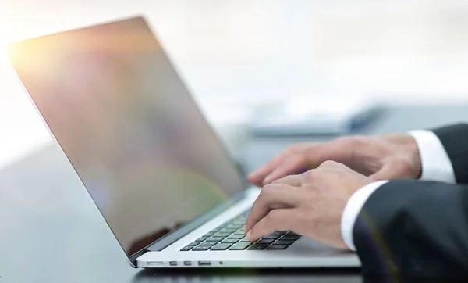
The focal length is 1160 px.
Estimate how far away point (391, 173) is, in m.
1.294
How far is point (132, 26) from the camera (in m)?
1.391
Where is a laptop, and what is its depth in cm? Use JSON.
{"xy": [150, 152], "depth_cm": 127.1}
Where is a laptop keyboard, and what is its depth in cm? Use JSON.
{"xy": [239, 240], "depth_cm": 113.3}
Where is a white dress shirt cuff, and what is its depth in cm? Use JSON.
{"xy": [356, 210], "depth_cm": 104.8}
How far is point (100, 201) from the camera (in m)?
1.143
